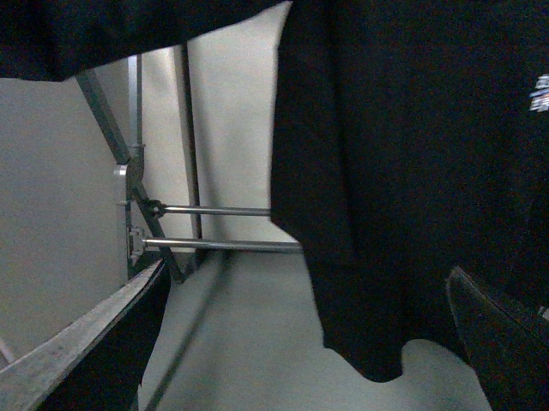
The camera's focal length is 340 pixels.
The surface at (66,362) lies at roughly 6.1 cm from the camera.
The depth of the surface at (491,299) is 8.2 cm.
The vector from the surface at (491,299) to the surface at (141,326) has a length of 8.5 cm.
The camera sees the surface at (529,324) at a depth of 7.3 cm.
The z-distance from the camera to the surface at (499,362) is 7.9 cm.
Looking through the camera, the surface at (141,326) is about 8.2 cm away.
